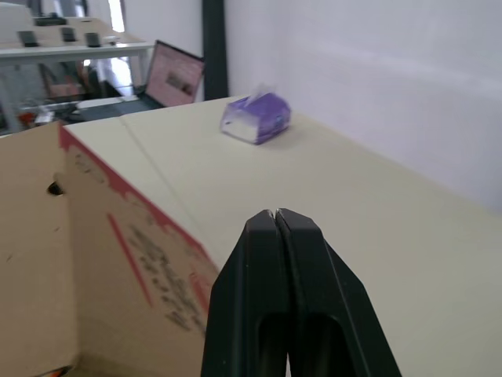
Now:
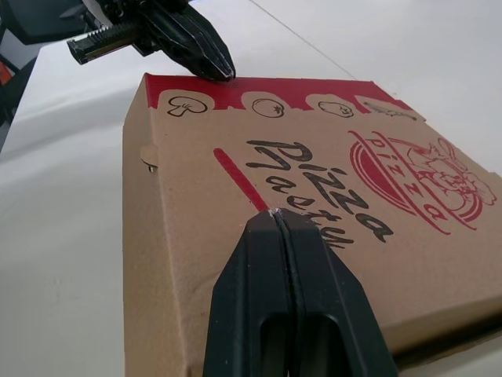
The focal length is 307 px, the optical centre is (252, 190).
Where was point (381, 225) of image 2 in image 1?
out of view
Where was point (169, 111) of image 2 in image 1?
moved
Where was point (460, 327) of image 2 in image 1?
out of view
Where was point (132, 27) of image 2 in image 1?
out of view
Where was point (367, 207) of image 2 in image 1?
out of view
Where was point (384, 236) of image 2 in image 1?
out of view
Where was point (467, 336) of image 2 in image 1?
out of view
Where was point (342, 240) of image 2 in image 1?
out of view
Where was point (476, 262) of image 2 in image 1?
out of view
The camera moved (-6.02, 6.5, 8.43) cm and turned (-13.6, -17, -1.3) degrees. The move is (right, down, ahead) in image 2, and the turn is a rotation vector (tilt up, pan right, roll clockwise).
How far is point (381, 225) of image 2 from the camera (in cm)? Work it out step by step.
Same point in image 1: out of view, so can't triangulate
Estimated depth ~ 12.4 cm
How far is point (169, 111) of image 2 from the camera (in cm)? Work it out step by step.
Same point in image 1: it moved, so can't triangulate
Estimated depth ~ 16.2 cm
